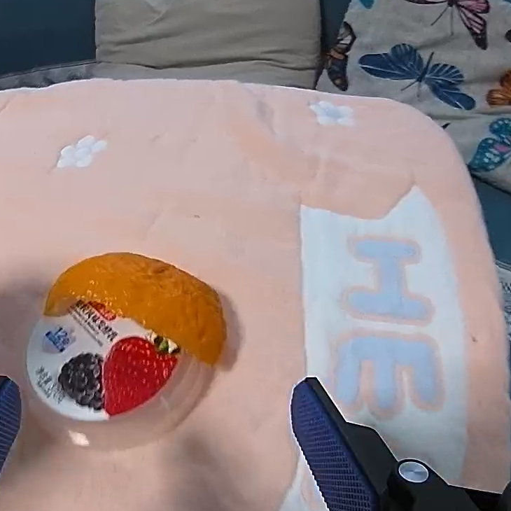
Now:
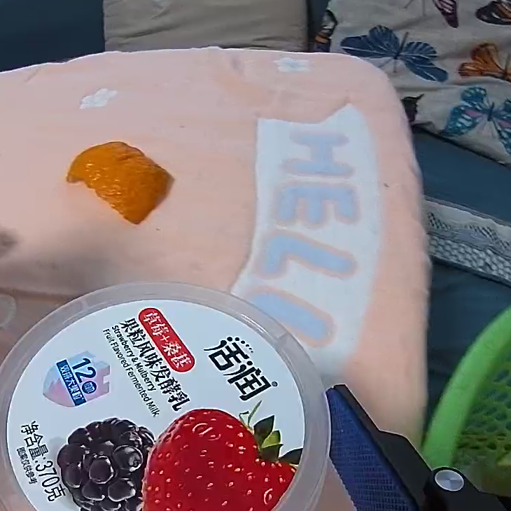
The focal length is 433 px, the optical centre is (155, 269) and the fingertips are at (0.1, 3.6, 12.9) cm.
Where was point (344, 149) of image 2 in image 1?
[416, 269]
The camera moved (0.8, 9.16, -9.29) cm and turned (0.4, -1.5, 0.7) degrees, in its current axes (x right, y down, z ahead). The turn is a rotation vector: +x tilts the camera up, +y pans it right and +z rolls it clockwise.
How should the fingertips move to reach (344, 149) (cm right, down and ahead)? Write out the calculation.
In image 1: (416, 269)
Lens distortion: too large to triangulate
Depth by eye ≈ 30.1 cm
Right of the camera ≈ 14.5 cm
Down from the camera ≈ -9.2 cm
From the fingertips = (right, down, depth) - fingertips = (14.5, -9.2, 30.1) - (0.1, 3.6, 12.9) = (14.4, -12.8, 17.2) cm
If I closed now, would that point be between the fingertips? no
